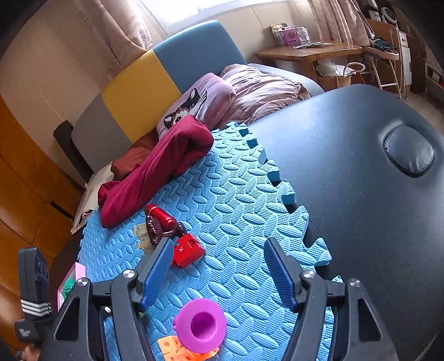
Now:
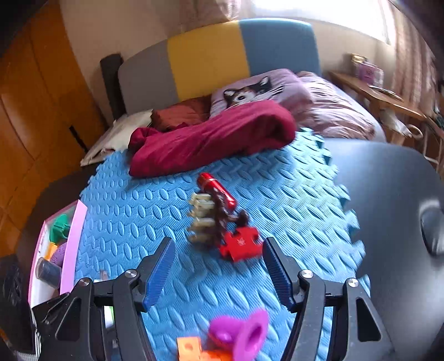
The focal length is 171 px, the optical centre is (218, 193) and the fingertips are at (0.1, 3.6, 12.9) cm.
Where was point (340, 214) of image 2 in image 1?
[270, 189]
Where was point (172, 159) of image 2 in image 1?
[127, 203]
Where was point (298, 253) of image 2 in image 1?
[233, 242]
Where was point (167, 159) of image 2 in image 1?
[124, 204]
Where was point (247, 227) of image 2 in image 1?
[184, 236]
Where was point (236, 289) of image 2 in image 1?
[192, 289]
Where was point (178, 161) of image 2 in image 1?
[131, 203]
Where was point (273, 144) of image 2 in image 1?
[196, 155]
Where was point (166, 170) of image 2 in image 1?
[126, 214]
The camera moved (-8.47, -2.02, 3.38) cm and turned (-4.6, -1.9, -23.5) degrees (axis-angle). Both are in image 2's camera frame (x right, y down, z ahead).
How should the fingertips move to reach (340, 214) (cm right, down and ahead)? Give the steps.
In image 1: (270, 189)
Lens distortion: too large to triangulate
Depth ≈ 18.1 cm
Right of the camera ≈ 16.0 cm
Down from the camera ≈ 2.7 cm
From the fingertips = (right, down, depth) - fingertips = (16.0, 2.7, 18.1) - (0.1, 3.6, 12.9) = (15.9, -0.9, 5.2) cm
Would the fingertips close on that exact spot? no
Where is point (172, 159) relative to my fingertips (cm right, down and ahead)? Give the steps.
In image 1: (127, 203)
Lens distortion: too large to triangulate
Depth ≈ 28.9 cm
Right of the camera ≈ -8.1 cm
Down from the camera ≈ -6.0 cm
From the fingertips = (right, down, depth) - fingertips = (-8.1, -6.0, 28.9) - (0.1, 3.6, 12.9) = (-8.2, -9.6, 16.0) cm
Would the fingertips close on that exact spot? no
